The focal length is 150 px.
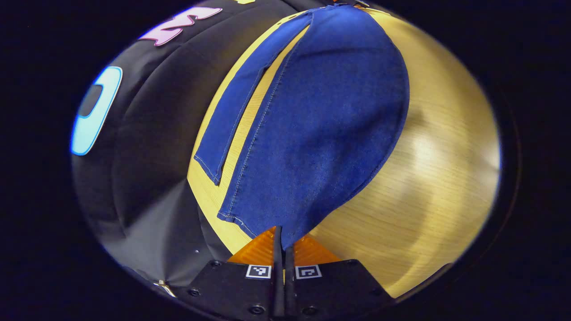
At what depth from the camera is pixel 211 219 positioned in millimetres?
264

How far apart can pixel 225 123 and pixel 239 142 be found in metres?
0.085

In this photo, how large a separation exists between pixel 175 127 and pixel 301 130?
1.416 feet

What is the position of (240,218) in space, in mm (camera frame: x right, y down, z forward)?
(-66, 96, 188)

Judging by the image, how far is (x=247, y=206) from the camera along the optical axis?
0.594 ft

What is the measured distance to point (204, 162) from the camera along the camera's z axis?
30.3 centimetres

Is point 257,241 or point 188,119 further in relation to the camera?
point 188,119

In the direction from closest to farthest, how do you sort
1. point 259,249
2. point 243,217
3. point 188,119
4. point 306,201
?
point 259,249 → point 306,201 → point 243,217 → point 188,119

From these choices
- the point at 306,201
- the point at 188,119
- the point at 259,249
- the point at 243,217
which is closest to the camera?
the point at 259,249

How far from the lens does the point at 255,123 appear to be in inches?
7.86

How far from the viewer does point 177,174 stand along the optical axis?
41.4 centimetres

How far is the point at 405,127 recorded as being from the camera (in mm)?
87

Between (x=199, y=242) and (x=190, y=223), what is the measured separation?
0.084 meters

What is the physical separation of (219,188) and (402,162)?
28.2cm

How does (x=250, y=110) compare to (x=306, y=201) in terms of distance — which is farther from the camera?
(x=250, y=110)

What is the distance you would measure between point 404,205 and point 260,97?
9.93 inches

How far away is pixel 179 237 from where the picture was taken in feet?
1.043

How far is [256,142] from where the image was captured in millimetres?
192

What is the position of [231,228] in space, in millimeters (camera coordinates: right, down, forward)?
(-92, 132, 208)

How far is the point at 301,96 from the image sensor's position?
15.6cm

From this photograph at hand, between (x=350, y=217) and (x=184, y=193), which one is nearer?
(x=350, y=217)

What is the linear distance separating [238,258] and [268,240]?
0.033 metres

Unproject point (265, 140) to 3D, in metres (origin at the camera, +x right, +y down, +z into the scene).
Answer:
(-0.026, -0.029, 0.182)
